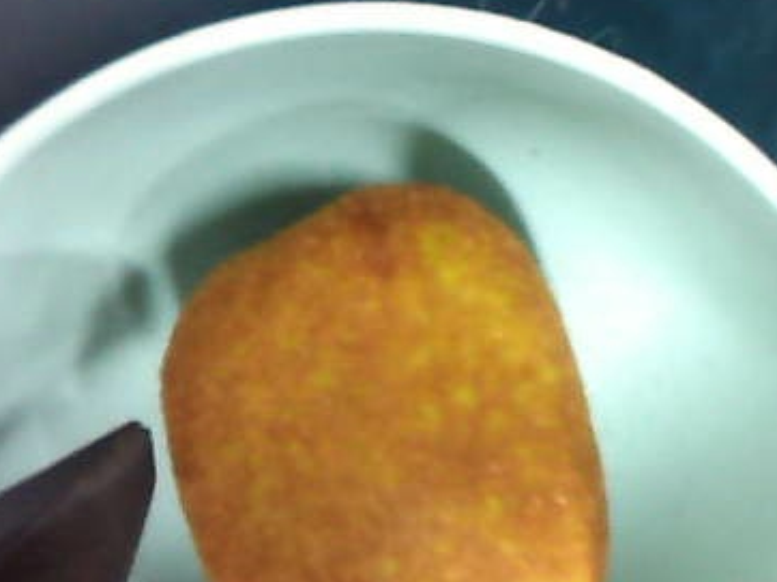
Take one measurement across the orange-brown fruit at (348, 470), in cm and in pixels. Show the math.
Actual size ≈ 5.3 cm
Opposite edges: (188, 521), (583, 397)
Apparent size = √((583 - 188)² + (521 - 397)²) = 414 px
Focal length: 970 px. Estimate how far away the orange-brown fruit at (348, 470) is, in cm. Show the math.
Depth = focal length × actual size / apparent size = 970 × 5.3 / 414 = 12.4 cm
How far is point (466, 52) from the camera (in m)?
0.115
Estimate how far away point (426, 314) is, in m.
0.122
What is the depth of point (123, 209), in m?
0.132
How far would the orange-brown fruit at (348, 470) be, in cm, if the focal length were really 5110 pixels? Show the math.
Depth = focal length × actual size / apparent size = 5110 × 5.3 / 414 = 65.4 cm
